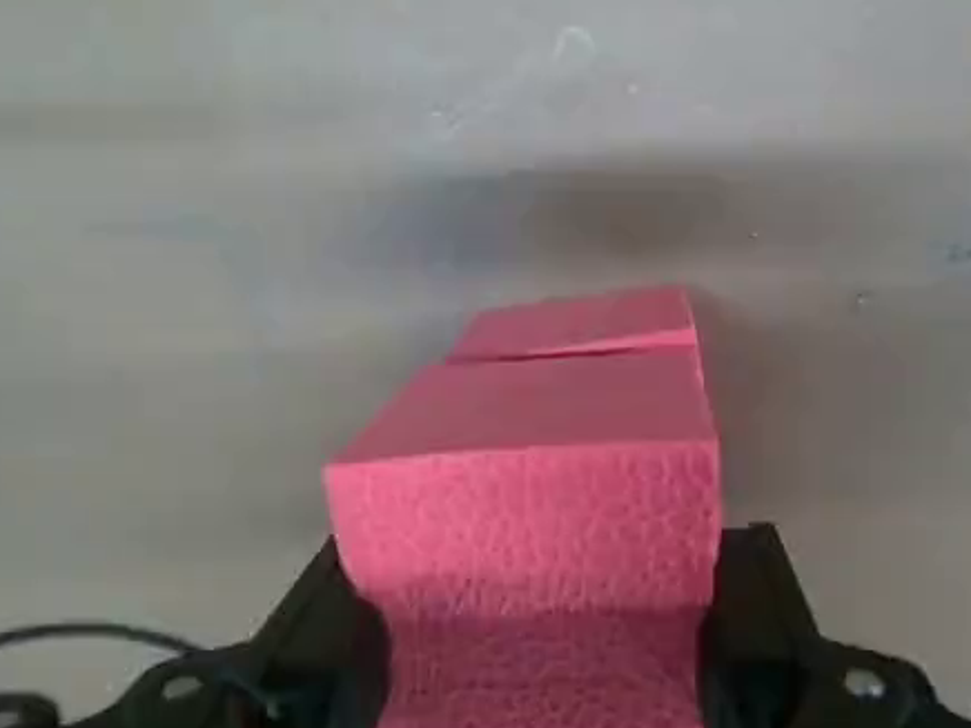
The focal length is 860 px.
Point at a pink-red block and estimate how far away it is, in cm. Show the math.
Location: (524, 510)
Edge pixels: (345, 567), (716, 538)
Span in pixels = √((716 - 345)² + (567 - 538)²) = 372 px
True span ≈ 5.1 cm
Depth = focal length × true span / span in pixels = 860 × 5.1 / 372 = 11.8 cm
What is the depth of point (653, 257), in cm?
25.4
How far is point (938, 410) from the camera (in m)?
0.26
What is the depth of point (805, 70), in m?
0.24
